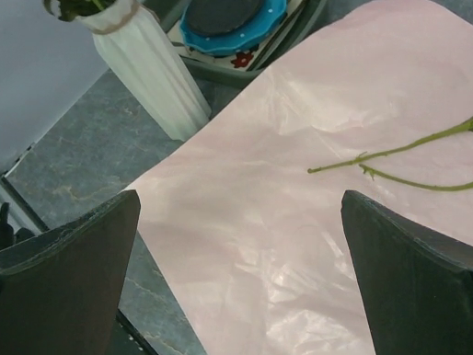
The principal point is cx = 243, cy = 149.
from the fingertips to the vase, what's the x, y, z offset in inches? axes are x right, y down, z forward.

(-5.0, -5.6, 10.2)

